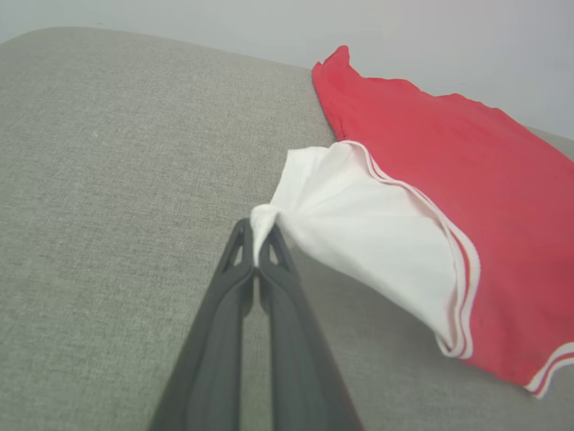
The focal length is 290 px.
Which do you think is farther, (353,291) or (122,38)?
(122,38)

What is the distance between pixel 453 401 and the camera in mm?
167

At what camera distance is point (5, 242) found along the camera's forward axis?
0.152 metres

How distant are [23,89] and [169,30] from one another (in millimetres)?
380

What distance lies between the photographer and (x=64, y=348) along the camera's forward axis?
133 millimetres

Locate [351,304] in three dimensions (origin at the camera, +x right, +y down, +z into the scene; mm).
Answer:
(39, 54, 182)

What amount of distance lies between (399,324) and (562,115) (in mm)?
799

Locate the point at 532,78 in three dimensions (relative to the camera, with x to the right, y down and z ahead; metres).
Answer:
(0.512, -0.286, 0.608)

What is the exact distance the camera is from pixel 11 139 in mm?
197

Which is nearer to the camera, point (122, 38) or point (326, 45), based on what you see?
point (122, 38)

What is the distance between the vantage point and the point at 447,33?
0.546 metres

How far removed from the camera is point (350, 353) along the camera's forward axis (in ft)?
0.548

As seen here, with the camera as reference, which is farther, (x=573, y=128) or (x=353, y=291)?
(x=573, y=128)

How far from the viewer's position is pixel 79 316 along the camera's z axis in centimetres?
14.2

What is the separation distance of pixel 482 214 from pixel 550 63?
575mm

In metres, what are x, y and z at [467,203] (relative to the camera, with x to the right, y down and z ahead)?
(0.159, -0.011, 0.266)

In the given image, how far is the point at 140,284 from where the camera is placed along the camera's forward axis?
0.516 feet

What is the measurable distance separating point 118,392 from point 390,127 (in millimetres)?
327

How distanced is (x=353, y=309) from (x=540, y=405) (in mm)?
125

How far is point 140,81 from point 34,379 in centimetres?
26.5

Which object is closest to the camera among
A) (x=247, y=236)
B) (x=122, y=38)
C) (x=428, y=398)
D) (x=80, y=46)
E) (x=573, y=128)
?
(x=247, y=236)

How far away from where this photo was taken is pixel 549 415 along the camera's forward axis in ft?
0.572

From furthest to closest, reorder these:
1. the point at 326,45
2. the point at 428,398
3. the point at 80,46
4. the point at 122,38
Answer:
1. the point at 326,45
2. the point at 122,38
3. the point at 80,46
4. the point at 428,398
